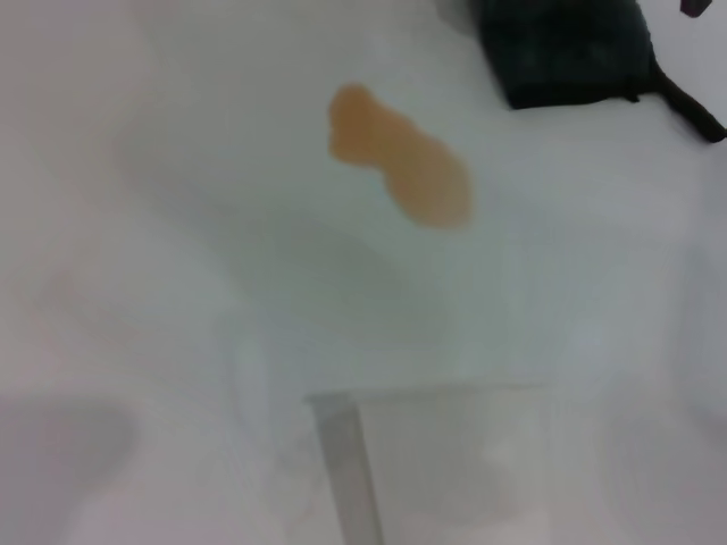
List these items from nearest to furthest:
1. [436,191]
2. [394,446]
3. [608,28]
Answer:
[394,446] → [436,191] → [608,28]

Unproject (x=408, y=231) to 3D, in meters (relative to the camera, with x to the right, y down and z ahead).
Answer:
(0.024, -0.020, 0.313)

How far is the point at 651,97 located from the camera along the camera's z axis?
1.279 feet

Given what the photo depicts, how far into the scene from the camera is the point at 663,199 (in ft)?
1.20

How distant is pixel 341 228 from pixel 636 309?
151 mm

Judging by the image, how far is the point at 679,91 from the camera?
0.39 metres

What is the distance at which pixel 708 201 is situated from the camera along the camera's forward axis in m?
0.38

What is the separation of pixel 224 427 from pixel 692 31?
14.28 inches

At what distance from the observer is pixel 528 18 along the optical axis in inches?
13.88

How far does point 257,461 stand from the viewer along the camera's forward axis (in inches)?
10.20

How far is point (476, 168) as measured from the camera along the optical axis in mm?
337

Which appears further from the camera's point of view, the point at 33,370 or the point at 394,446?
the point at 394,446

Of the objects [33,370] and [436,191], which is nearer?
[33,370]

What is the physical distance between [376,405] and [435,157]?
0.12 m

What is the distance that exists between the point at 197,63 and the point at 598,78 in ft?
0.68

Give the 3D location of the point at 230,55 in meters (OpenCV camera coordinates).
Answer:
(-0.057, -0.100, 0.316)

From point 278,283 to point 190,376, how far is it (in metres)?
0.05

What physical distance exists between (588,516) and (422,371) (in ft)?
0.30

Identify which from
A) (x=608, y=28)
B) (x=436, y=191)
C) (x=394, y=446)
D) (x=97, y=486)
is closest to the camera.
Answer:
(x=97, y=486)

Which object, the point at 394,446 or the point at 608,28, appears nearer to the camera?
the point at 394,446

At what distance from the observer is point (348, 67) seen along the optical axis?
33.4 centimetres

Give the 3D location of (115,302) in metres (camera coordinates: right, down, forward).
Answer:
(-0.091, 0.010, 0.263)

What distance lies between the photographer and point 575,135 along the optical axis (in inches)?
14.31
